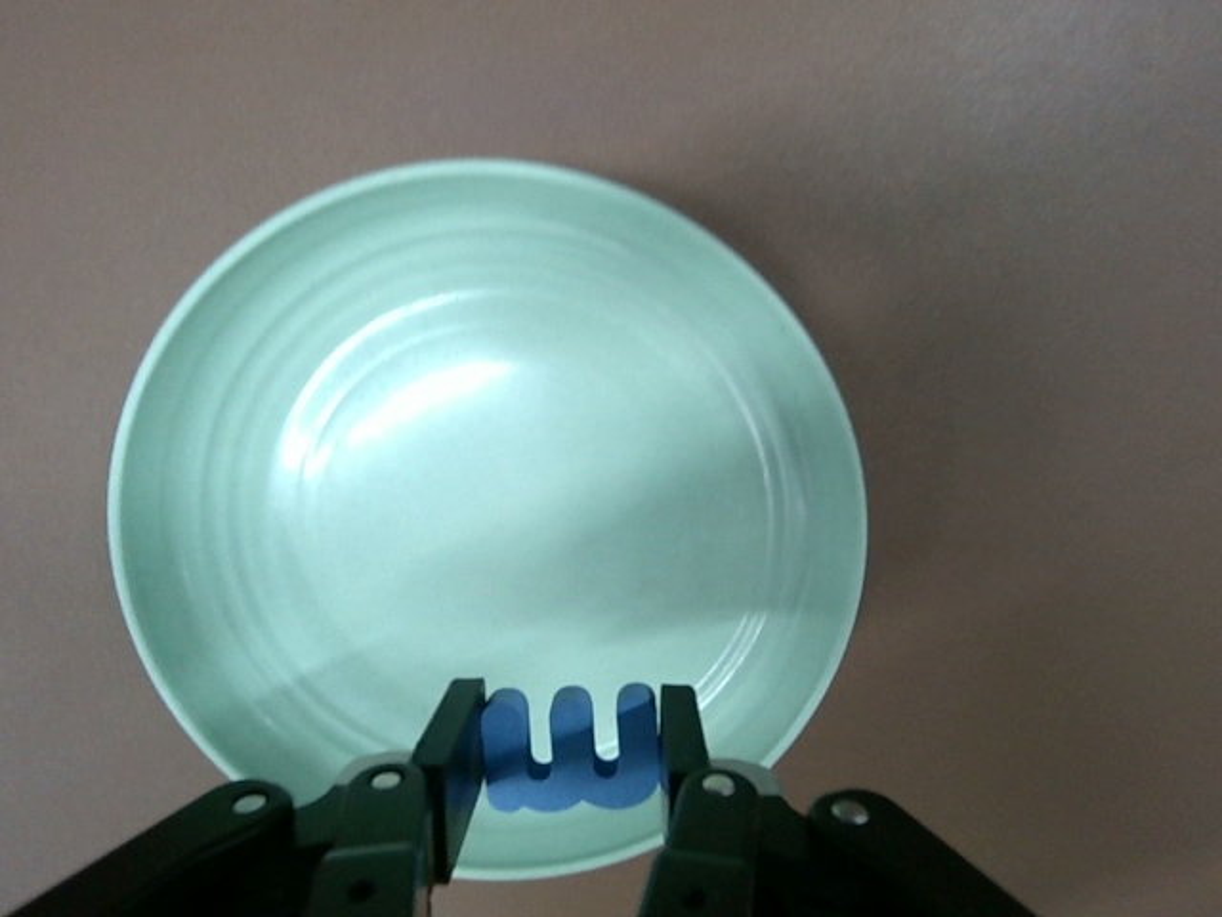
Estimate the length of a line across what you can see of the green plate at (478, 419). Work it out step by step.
True size ≈ 19.2 cm
Opposite edges: (110, 501), (853, 443)
Size in the image = √((853 − 110)² + (501 − 443)²) = 745 px
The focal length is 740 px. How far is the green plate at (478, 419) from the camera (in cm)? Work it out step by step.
Distance from the camera = focal length × true size / size in the image = 740 × 19.2 / 745 = 19.1 cm
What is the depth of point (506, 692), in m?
0.156
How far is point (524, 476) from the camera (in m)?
0.214
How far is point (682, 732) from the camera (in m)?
0.138
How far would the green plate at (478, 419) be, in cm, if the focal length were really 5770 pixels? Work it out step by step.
Distance from the camera = focal length × true size / size in the image = 5770 × 19.2 / 745 = 148.7 cm
